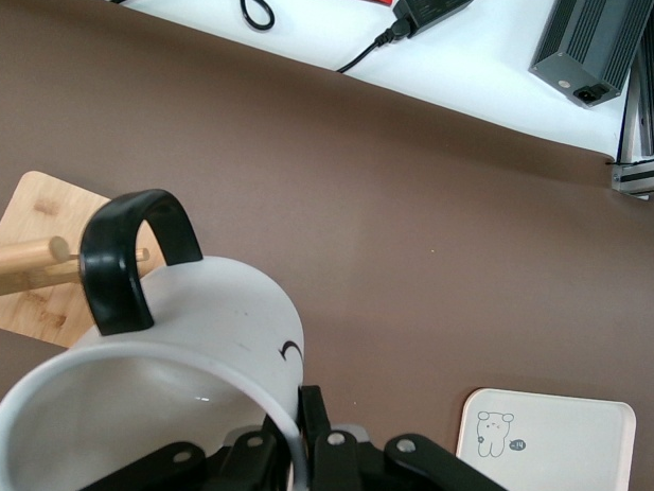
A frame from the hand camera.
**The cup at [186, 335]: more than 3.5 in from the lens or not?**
yes

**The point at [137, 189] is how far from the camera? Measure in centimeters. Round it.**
around 45 cm

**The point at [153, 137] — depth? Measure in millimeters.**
around 456 mm

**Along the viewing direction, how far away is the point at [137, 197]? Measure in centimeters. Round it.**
around 13 cm

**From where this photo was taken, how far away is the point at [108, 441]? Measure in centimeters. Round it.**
around 17 cm

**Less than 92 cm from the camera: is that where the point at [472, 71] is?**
yes

